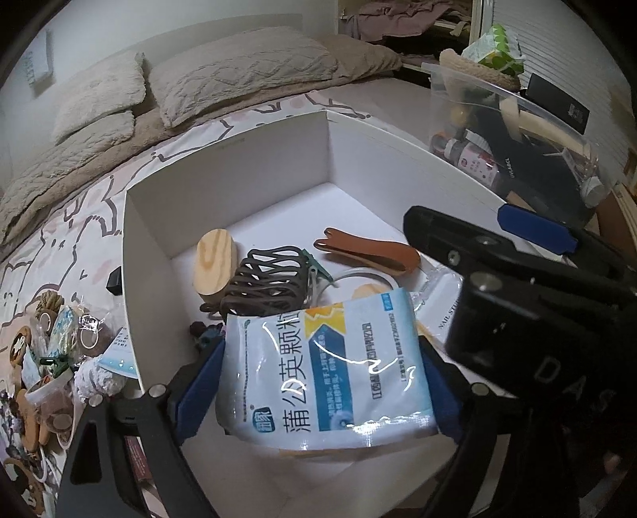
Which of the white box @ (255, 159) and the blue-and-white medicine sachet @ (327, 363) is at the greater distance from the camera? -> the white box
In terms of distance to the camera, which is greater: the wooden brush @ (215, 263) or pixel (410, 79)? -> pixel (410, 79)
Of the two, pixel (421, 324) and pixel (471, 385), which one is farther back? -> pixel (421, 324)
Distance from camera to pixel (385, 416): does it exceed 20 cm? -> no
